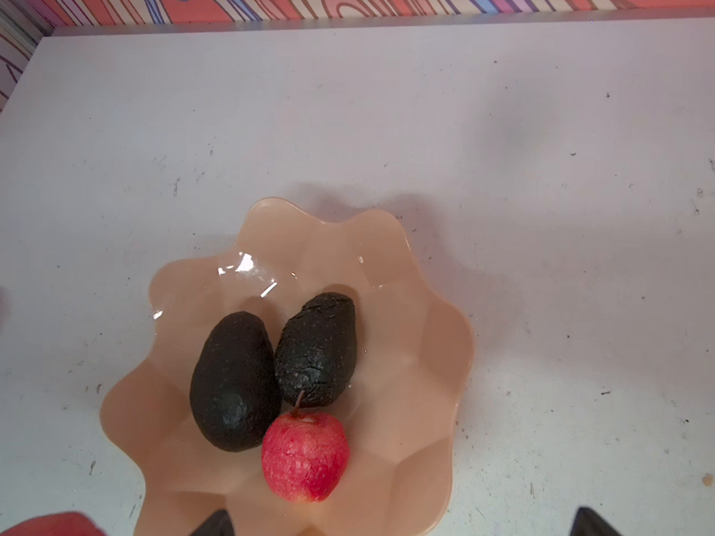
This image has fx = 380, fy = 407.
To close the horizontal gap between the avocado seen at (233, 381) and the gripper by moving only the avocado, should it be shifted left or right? Right
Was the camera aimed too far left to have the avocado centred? No
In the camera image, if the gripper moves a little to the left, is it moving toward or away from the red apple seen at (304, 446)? Toward
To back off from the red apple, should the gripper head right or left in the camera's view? Right
